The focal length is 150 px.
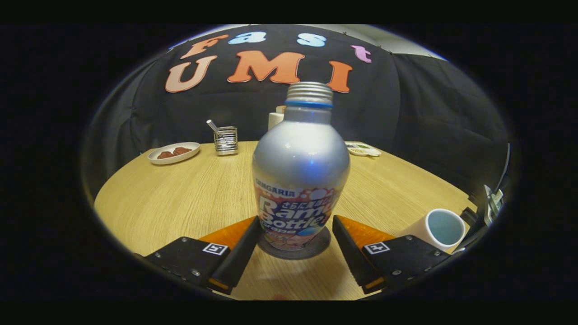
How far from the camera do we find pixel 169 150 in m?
0.389

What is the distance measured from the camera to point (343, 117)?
0.634m

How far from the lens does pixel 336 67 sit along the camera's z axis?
0.491 m

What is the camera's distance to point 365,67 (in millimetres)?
501

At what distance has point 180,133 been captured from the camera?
19.75 inches

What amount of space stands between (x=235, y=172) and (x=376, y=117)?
2.529 feet

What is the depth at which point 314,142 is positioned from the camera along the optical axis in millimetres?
76

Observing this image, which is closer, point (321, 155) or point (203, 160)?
point (321, 155)

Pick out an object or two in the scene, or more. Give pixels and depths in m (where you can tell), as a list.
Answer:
- bottle (300, 166): 0.074 m
- coaster (316, 248): 0.132 m
- cup (437, 228)
- plate (174, 152): 0.358 m

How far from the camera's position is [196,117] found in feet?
1.598

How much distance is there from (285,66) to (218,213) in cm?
62.4

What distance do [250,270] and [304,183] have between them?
0.372 feet

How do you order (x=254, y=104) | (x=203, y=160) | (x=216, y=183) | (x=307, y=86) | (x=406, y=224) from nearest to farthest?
(x=307, y=86) → (x=406, y=224) → (x=216, y=183) → (x=203, y=160) → (x=254, y=104)

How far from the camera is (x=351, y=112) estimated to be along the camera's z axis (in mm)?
629

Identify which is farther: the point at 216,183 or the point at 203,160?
the point at 203,160

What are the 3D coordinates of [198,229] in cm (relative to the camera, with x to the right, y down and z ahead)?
(-11.9, 8.8, 14.5)

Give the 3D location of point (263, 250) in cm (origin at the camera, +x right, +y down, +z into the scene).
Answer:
(-2.9, 9.7, 12.8)

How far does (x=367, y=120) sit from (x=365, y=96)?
0.149 m
